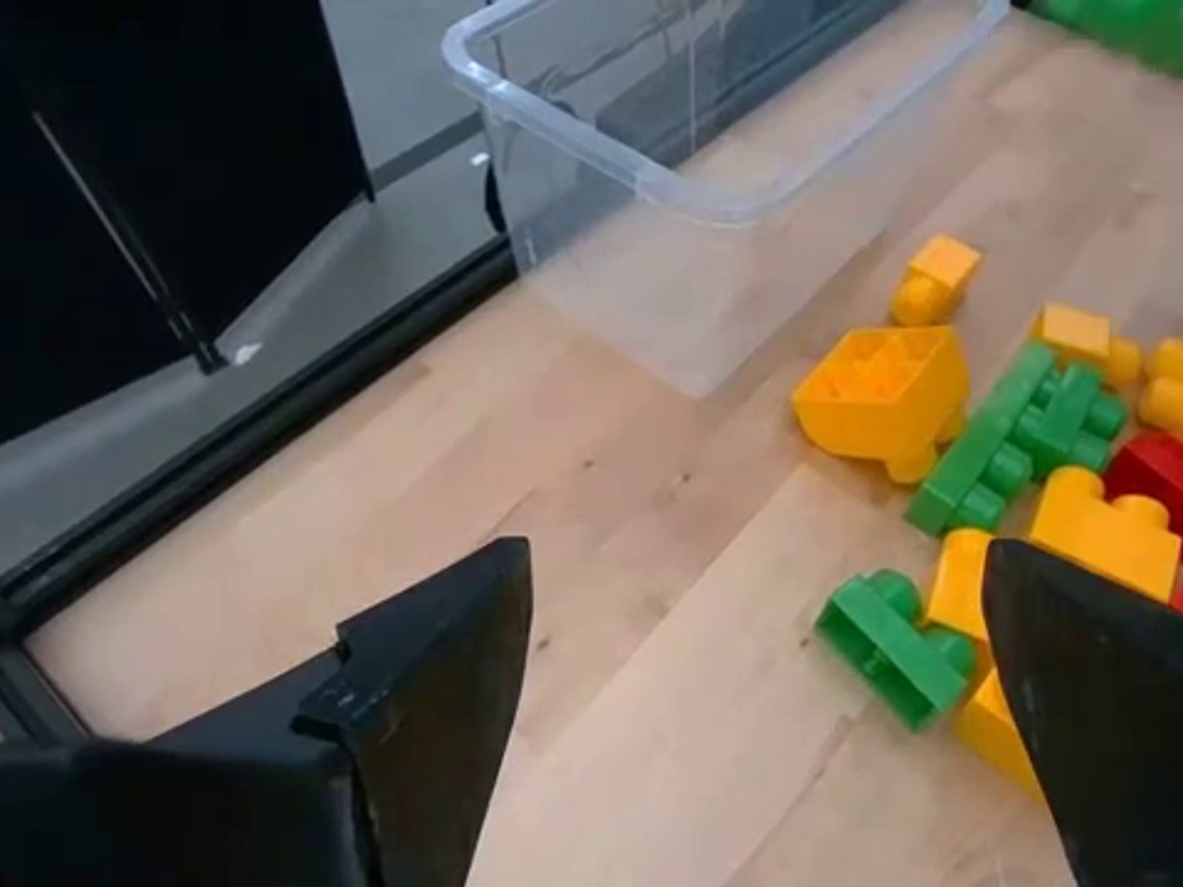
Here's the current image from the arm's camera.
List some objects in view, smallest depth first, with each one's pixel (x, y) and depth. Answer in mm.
- clear plastic bin: [677, 179]; 315 mm
- green toy block: [870, 623]; 336 mm
- yellow toy block: [1127, 539]; 367 mm
- yellow toy block: [890, 396]; 382 mm
- green toy block: [981, 470]; 392 mm
- green toy block: [1070, 418]; 406 mm
- yellow toy block: [1070, 332]; 443 mm
- yellow toy block: [937, 277]; 458 mm

